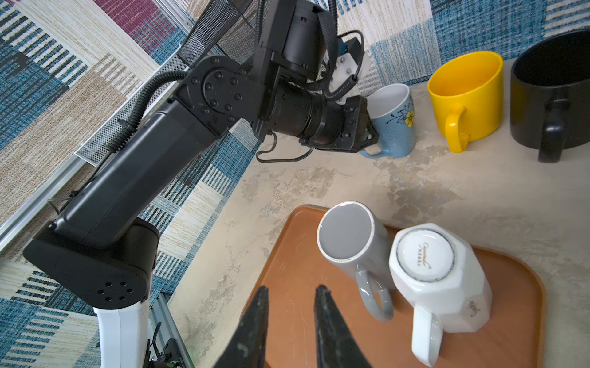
(1) Switching sharp focus from the grey mug at (355, 243) to the blue mug at (394, 138), should the focus distance move farther or nearer?
Solution: Farther.
(2) Which side of the grey mug at (355, 243), left or right as the camera sees it, would you poke so that it slides farther from the yellow mug at (459, 97)?
Solution: Right.
(3) After flipping this image so left swaps with right, is the blue mug at (394, 138) on the right or left?
Solution: Left.
(4) Putting the grey mug at (355, 243) into the spot the yellow mug at (459, 97) currently occupies means moving it which way in the image, right or left?
Solution: Right.
